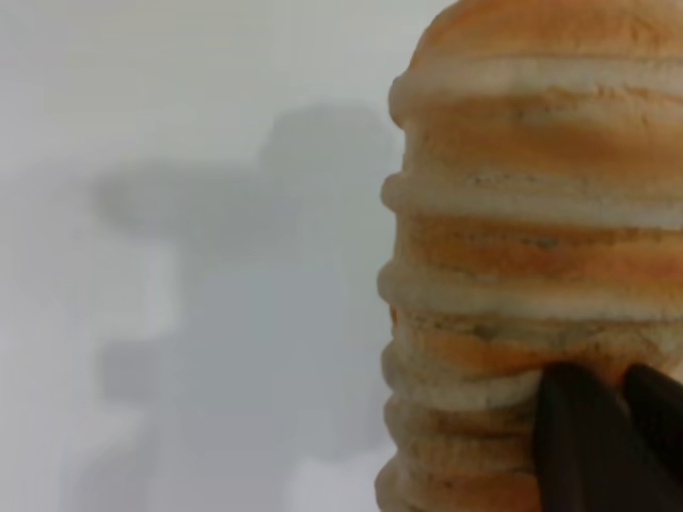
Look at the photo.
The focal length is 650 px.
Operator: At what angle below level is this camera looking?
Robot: around 80°
